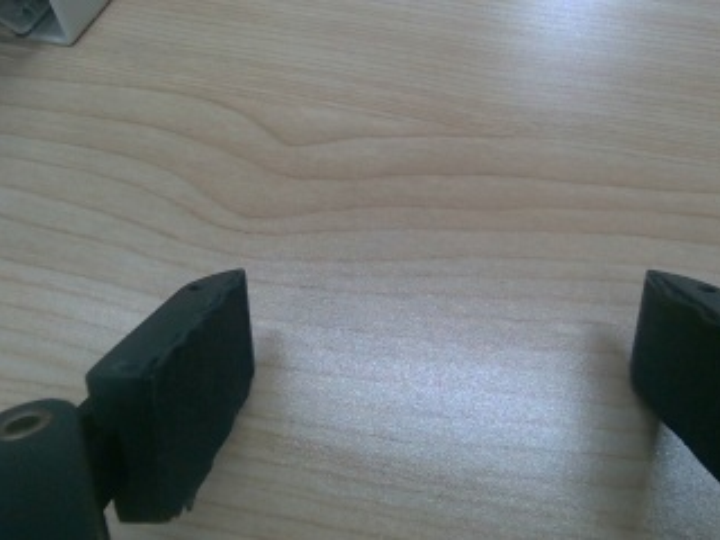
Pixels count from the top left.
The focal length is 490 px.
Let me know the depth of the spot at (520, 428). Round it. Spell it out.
Ten centimetres.
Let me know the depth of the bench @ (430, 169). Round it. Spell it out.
Thirteen centimetres.
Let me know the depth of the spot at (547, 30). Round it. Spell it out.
Fifteen centimetres.
